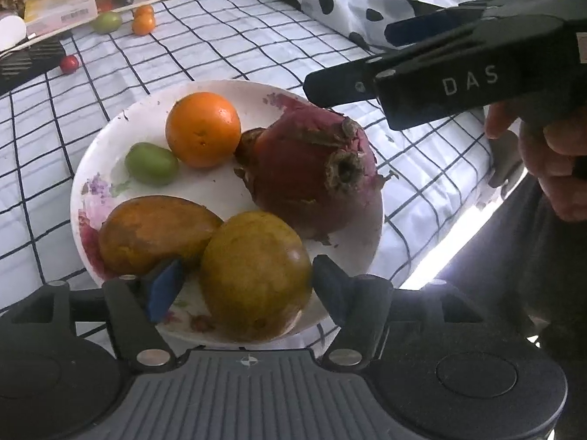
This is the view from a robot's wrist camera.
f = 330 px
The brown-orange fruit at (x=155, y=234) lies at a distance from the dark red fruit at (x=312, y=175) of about 3 in.
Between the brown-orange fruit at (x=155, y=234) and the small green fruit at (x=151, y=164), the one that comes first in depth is the brown-orange fruit.
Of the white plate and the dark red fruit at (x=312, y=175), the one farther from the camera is the white plate.
